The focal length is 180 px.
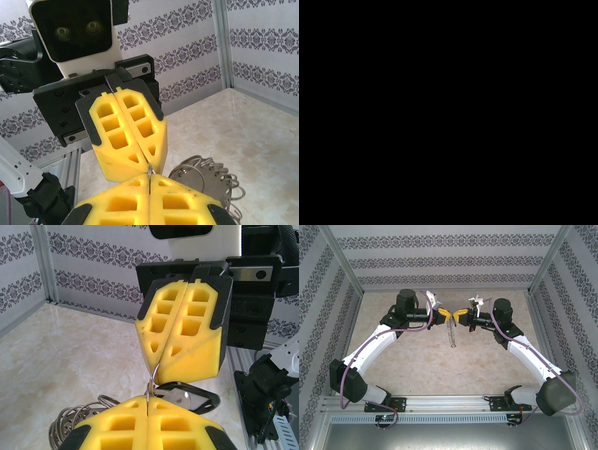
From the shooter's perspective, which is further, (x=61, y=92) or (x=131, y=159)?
(x=61, y=92)

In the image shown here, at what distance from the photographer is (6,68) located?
21.2cm

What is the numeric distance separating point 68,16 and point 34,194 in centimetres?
45.3

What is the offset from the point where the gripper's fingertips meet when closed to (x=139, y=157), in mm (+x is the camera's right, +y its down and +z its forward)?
(-6, -10, 13)

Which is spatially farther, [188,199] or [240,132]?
[240,132]

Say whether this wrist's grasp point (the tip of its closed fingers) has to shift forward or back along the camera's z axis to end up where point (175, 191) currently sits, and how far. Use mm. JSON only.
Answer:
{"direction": "back", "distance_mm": 21}

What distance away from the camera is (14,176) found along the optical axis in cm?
39.7

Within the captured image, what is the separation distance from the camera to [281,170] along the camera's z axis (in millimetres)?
426

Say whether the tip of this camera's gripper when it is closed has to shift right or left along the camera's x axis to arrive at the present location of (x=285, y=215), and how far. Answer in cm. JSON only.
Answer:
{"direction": "right", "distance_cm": 26.1}

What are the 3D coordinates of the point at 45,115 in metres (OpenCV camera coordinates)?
(-0.077, 0.000, 0.135)

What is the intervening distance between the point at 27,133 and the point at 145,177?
78.1 cm

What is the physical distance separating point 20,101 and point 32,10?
69.7cm

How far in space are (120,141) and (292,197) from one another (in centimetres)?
43.0

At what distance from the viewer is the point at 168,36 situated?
709mm

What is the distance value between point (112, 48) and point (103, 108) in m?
0.053

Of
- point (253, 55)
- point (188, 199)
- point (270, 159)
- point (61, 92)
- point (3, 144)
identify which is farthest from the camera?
point (253, 55)

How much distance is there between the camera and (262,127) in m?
0.557

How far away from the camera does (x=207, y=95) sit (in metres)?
0.871

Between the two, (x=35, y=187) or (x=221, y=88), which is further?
(x=221, y=88)

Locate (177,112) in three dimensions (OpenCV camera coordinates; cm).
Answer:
(11.8, -0.7, 78.7)

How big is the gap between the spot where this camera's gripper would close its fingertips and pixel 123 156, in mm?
23

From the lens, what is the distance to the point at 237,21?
668 mm

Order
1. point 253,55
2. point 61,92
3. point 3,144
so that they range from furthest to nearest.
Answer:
1. point 253,55
2. point 3,144
3. point 61,92

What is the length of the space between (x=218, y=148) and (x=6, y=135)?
760mm

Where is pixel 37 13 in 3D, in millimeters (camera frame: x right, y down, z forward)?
(-56, -51, 91)

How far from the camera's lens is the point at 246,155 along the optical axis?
49.3 cm

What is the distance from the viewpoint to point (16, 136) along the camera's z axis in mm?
698
